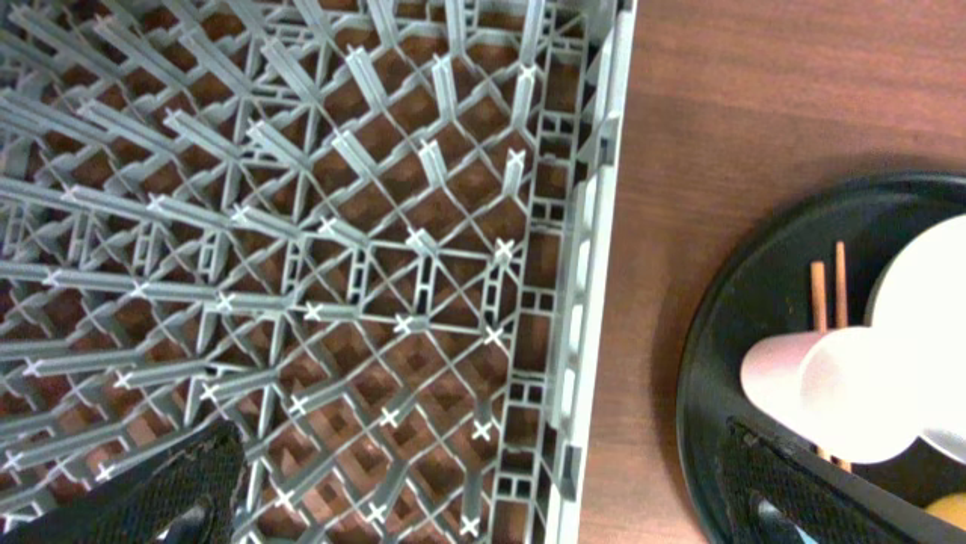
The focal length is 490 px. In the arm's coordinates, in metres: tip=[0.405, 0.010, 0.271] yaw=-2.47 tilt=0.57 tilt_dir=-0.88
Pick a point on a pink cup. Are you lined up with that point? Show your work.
Pink cup: at (833, 383)
Where the gripper would land: (486, 359)
Error right in the image ≈ 0.203 m
Error up in the image ≈ -0.007 m
Image right, in the arm's axes = (cos(yaw), sin(yaw)) = (cos(-2.47), sin(-2.47)) = (-0.783, -0.622)
Image up, in the arm's axes = (-sin(yaw), cos(yaw)) = (0.622, -0.783)
Move = error right × image right + error up × image up = 0.203 × (-0.783, -0.622) + (-0.007) × (0.622, -0.783) = (-0.163, -0.121) m
Goal = tip + move = (0.405, 0.010) + (-0.163, -0.121) = (0.242, -0.111) m
Length of the move = √((-0.163)² + (-0.121)²) = 0.203 m
Lined up (within 0.02 m)? 0.203 ≥ 0.02, so no
